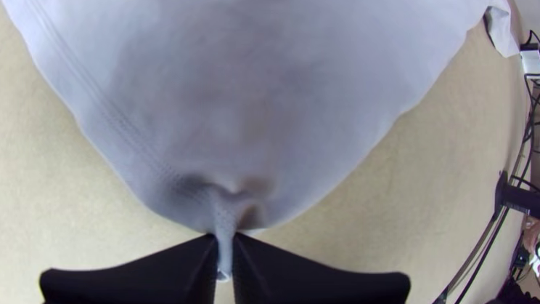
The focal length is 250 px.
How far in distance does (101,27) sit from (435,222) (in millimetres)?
261

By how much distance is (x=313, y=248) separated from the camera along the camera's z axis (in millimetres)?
135

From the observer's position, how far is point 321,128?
12.9cm

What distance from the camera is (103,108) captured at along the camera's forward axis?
3.71 inches

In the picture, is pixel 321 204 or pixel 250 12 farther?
pixel 321 204

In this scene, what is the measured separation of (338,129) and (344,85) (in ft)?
0.08

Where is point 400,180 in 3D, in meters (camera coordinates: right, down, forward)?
(0.088, 0.017, 0.151)

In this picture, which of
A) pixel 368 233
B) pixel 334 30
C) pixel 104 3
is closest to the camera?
pixel 104 3

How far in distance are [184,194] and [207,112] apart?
3.9 cm

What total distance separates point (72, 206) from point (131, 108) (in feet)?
0.19

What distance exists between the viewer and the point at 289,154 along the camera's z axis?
12.4 centimetres

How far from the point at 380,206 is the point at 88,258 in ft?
0.57

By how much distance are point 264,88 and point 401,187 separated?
0.362 feet

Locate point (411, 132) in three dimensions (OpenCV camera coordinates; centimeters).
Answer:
(9.7, -1.4, 15.1)

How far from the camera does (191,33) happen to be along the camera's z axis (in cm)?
10.4

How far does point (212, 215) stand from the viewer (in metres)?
0.11

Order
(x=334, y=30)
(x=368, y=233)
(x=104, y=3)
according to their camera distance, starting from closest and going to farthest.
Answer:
(x=104, y=3) → (x=334, y=30) → (x=368, y=233)

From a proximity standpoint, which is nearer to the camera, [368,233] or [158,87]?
[158,87]

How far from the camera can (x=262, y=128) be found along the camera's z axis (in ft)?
0.39

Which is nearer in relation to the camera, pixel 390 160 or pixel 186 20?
pixel 186 20

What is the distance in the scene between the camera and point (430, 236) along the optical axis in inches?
6.79

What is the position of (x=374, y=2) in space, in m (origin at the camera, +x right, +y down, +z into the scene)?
(0.073, -0.097, 0.133)

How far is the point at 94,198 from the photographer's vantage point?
0.316ft
